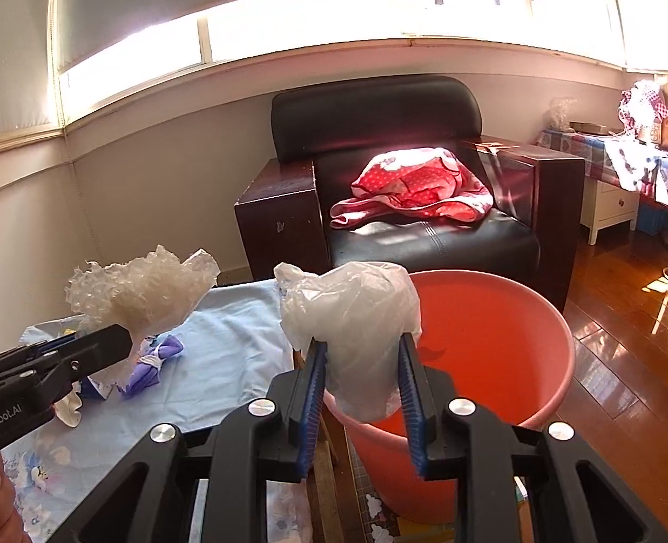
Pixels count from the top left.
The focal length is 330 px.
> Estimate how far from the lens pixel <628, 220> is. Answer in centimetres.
Looks like 129.6 cm.
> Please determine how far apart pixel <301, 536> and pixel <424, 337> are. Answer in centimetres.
About 27.1 cm, straight-line.
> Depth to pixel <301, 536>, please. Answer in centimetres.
About 17.5 cm.
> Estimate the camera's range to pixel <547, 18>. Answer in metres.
The depth is 1.117 m.
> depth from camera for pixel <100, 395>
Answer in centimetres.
It's about 29.9 cm away.
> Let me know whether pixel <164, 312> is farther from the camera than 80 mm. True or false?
true
